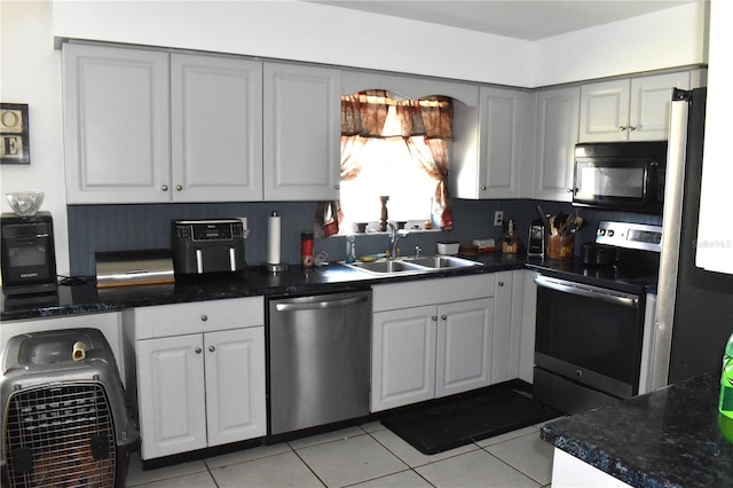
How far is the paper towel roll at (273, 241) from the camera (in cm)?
341.8
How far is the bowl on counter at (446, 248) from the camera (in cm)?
418.4
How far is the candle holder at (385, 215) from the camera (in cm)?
402.3
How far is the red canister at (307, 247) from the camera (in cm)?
359.6
